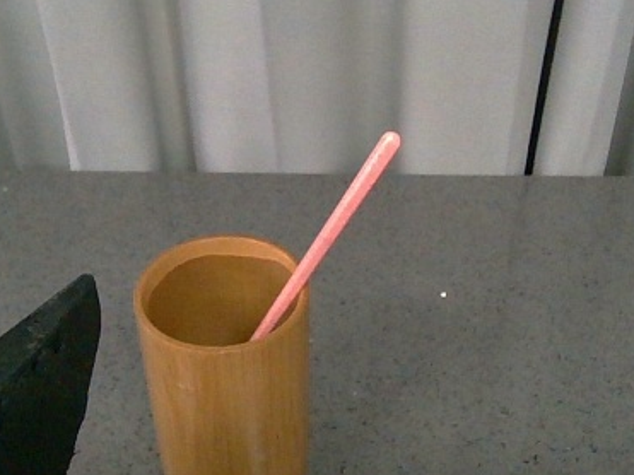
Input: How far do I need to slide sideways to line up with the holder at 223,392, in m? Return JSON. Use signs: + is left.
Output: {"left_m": 0.046}
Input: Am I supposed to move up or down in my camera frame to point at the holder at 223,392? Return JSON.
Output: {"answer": "down"}
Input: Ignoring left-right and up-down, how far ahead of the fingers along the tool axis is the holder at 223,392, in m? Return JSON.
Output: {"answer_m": 0.125}
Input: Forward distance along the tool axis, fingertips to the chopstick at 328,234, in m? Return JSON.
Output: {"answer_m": 0.163}
